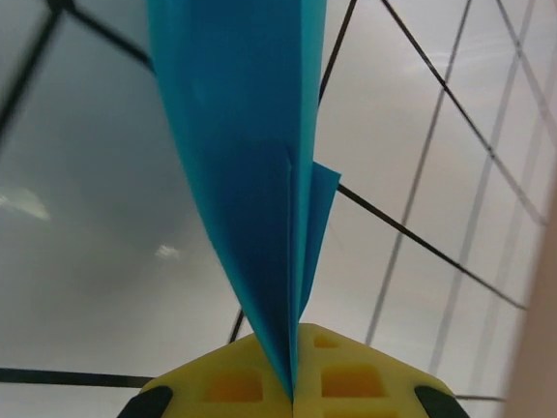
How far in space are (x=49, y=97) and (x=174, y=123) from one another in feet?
0.123

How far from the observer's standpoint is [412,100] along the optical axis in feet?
0.738

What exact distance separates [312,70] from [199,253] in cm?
9.2

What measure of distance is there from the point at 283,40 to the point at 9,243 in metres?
0.118

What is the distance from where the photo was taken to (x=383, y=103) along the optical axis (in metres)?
0.206

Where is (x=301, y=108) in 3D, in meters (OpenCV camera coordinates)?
(0.010, -0.043, 0.162)

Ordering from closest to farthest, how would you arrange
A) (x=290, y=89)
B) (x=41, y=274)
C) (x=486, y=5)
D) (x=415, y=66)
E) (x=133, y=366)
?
(x=41, y=274)
(x=133, y=366)
(x=290, y=89)
(x=415, y=66)
(x=486, y=5)

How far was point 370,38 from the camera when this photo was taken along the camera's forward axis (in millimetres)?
192

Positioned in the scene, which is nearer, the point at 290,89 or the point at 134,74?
the point at 134,74

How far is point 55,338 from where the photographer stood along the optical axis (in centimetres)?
11.3

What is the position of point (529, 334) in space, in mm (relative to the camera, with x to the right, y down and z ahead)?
(307, 153, 460)

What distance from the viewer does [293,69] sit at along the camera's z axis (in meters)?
0.156

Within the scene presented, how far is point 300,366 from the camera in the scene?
0.069 meters

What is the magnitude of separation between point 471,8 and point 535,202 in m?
0.246

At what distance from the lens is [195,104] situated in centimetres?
13.3

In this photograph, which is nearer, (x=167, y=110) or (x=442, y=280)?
(x=167, y=110)

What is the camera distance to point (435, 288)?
27.4 centimetres
